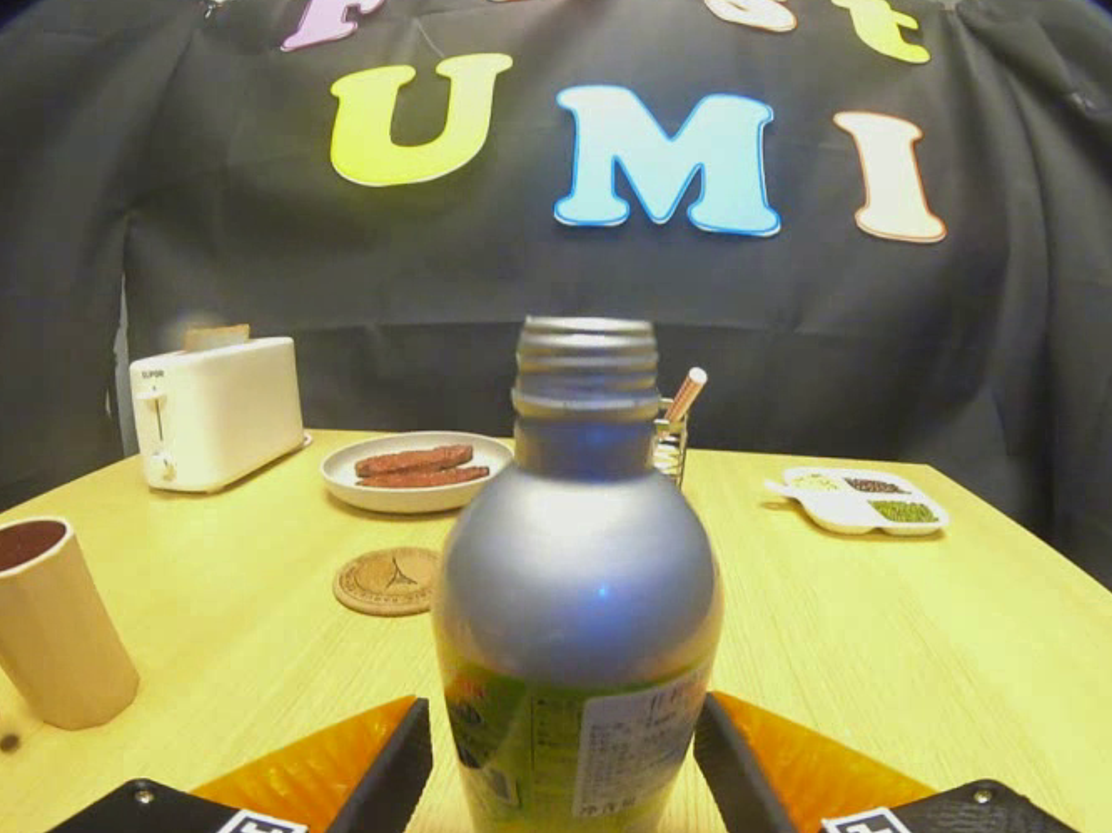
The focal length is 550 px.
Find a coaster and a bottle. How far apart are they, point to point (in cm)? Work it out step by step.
Coaster: pixel (386, 581), depth ~ 33.6 cm
Bottle: pixel (576, 653), depth ~ 8.9 cm
Offset across the image ~ 12.2 cm
Depth offset = 33.6 - 8.9 = 24.7 cm
Distance = sqrt(offset across the image**2 + depth offset**2) = sqrt(12.2**2 + 24.7**2) = 27.5 cm
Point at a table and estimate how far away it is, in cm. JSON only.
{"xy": [952, 653], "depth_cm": 24.5}
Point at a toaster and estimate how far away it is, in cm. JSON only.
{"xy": [217, 411], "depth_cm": 48.3}
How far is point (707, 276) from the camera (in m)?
0.69
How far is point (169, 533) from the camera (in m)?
0.41
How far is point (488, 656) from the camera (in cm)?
9.4
